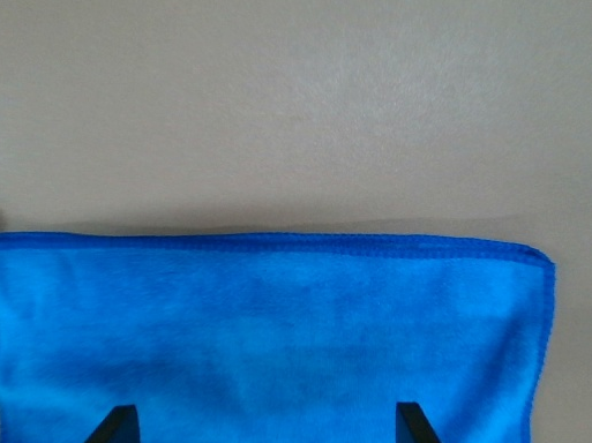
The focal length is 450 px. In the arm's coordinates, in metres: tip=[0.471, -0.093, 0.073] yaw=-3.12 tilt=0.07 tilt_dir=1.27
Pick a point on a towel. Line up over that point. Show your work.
Towel: pixel (264, 352)
Going straight down, the gripper lands at: (278, 336)
Offset right in the picture ≈ -0.008 m
Offset up in the picture ≈ -0.009 m
Picture right, in the arm's axes = (cos(yaw), sin(yaw)) = (cos(-3.12), sin(-3.12)) = (-1.000, -0.022)
Picture up, in the arm's axes = (-sin(yaw), cos(yaw)) = (0.022, -1.000)
Move = offset right * picture right + offset up * picture up = -0.008 * (-1.000, -0.022) + (-0.009) * (0.022, -1.000) = (0.008, 0.009) m
Target = tip + move = (0.471, -0.093) + (0.008, 0.009) = (0.479, -0.084) m
Distance to move = sqrt(0.008^2 + 0.009^2) = 0.012 m
Lined up to begin with (within 0.02 m)? 0.012 < 0.02, so yes
